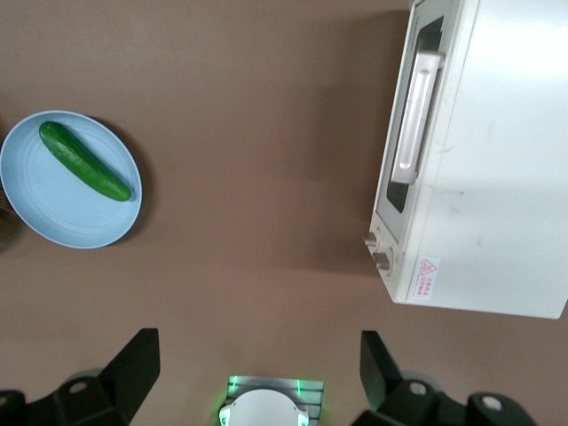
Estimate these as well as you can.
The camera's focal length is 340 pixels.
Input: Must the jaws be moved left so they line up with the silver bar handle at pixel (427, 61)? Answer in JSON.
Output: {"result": false}
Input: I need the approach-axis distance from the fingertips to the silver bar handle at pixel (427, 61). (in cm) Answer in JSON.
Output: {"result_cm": 20.4}
